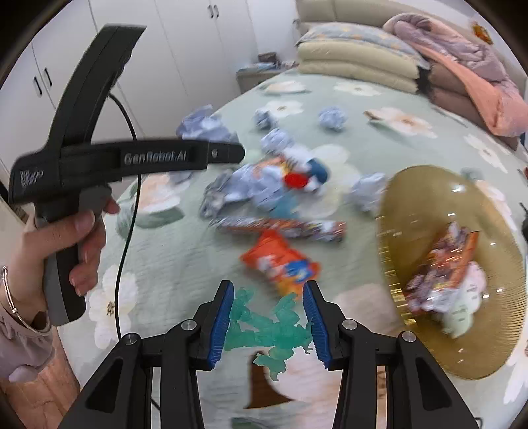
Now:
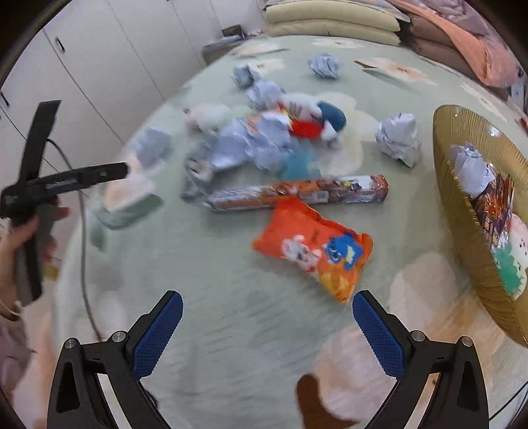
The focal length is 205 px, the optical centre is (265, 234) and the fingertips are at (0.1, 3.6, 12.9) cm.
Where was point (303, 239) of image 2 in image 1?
[272, 259]
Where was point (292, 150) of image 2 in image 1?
[281, 196]
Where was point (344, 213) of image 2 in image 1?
[308, 246]
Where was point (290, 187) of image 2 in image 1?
[273, 223]
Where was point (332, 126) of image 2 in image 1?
[318, 179]
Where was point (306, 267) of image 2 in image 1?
[269, 277]
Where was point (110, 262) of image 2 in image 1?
[135, 252]
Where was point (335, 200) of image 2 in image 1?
[304, 236]
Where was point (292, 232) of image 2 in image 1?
[267, 253]
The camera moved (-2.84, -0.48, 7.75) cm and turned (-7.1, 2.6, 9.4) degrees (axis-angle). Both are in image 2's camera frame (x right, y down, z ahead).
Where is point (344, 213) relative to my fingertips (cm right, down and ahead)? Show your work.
In image 1: (308, 246)
Lens distortion: too large to triangulate
Depth by eye ≈ 17.1 cm
Right of the camera ≈ 7.0 cm
Down from the camera ≈ -1.9 cm
From the fingertips = (right, down, depth) − fingertips = (7.0, -1.9, 17.1) − (0.1, 3.6, 12.9) = (6.9, -5.5, 4.2) cm
Is that point where the fingertips would close? no
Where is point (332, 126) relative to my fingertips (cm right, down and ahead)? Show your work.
In image 1: (318, 179)
Lens distortion: too large to triangulate
Depth by eye ≈ 18.4 cm
Right of the camera ≈ 6.9 cm
Down from the camera ≈ -11.2 cm
From the fingertips = (right, down, depth) − fingertips = (6.9, -11.2, 18.4) − (0.1, 3.6, 12.9) = (6.8, -14.8, 5.5) cm
Is that point where the fingertips would close? no
